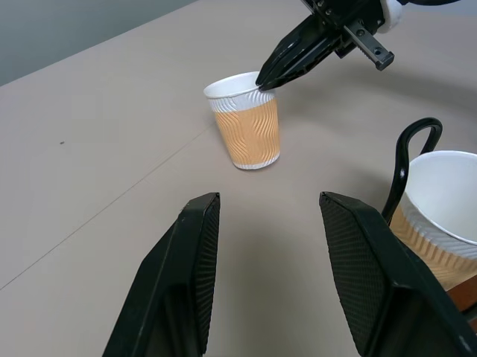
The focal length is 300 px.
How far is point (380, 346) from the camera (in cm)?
6.6
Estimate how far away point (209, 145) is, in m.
0.368
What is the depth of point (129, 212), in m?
0.312
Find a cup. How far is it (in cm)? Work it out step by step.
Pixel: (249, 126)
Endpoints: (232, 76), (268, 165)
Apparent size = √((268 - 232)² + (165 - 76)²) = 96 px
Real size ≈ 10.1 cm
Depth = focal length × real size / apparent size = 300 × 10.1 / 96 = 31.6 cm
